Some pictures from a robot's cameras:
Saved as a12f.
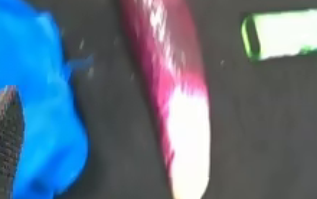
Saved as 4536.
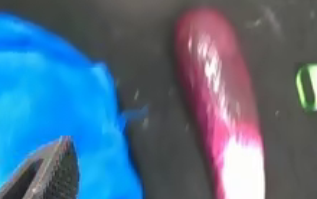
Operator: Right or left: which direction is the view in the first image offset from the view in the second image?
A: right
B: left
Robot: A
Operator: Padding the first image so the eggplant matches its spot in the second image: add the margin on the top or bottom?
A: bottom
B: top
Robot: B
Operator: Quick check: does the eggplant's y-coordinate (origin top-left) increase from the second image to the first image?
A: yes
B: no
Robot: B
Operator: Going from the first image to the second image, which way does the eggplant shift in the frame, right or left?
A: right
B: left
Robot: A
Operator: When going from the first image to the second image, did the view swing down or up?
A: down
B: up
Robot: B
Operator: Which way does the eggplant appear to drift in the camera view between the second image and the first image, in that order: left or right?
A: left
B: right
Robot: A
